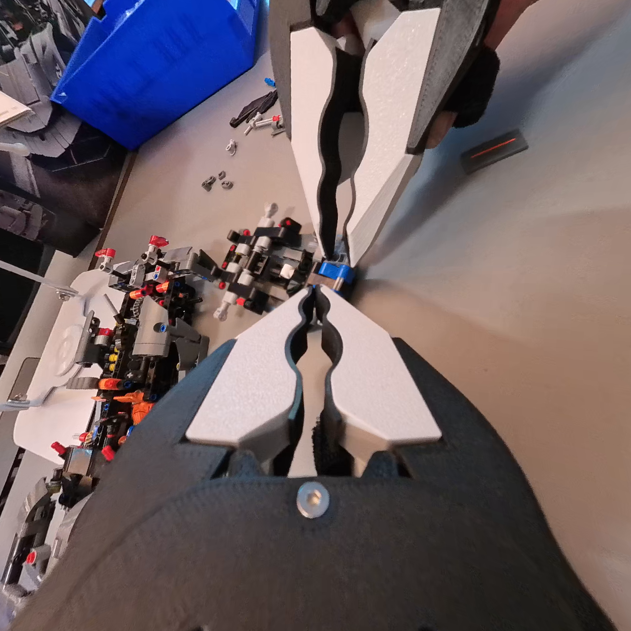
[request] The white tray at [51, 358] or the large model at [147, 341], which one's closer?
[reply] large model
[request] Pick the farther one: the blue bin at [153, 68] or the spot at [81, 30].
[reply] spot at [81, 30]
[request] How far is the spot at [467, 131] from where the picture was taken, in millimeters? Digits only.
[reply] 177
[request] What's the distance from my viewpoint to the spot at [205, 239], in millimeters? Digits only.
[reply] 277
[request] Which one is less deep in the scene, the spot at [393, 377] or the spot at [170, 4]?
[reply] spot at [393, 377]
[request] Quick one: depth of the spot at [243, 76], in millimeters? Digits only.
[reply] 353
